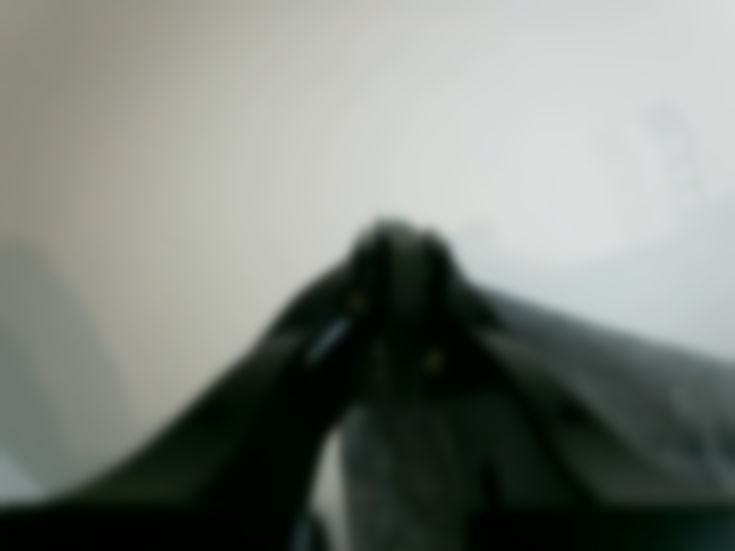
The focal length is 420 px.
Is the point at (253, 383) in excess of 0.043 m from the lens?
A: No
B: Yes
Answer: B
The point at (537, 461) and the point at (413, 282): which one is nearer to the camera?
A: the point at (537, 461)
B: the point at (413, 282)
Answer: A
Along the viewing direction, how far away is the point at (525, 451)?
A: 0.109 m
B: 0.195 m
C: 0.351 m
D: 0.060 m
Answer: D
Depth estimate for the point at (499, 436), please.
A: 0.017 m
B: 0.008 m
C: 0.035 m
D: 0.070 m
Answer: D
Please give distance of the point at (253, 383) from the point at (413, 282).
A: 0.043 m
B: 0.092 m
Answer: A
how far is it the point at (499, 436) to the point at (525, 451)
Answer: 0.010 m
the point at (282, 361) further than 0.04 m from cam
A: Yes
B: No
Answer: A
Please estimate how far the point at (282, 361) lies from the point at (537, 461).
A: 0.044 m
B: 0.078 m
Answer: A
